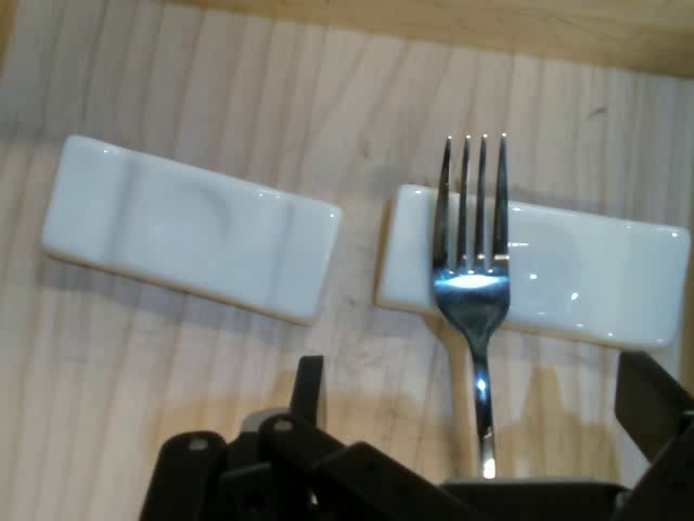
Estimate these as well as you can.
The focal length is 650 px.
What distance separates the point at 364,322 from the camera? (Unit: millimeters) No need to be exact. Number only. 247
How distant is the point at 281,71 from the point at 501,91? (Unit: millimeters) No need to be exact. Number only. 88
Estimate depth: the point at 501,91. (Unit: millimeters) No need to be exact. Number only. 262
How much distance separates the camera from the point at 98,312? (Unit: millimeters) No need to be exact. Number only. 249
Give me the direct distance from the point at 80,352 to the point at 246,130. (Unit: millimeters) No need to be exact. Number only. 106
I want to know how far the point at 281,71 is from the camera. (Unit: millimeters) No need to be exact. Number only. 265
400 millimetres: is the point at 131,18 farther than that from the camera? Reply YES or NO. NO
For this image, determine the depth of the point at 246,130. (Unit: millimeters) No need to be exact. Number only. 261
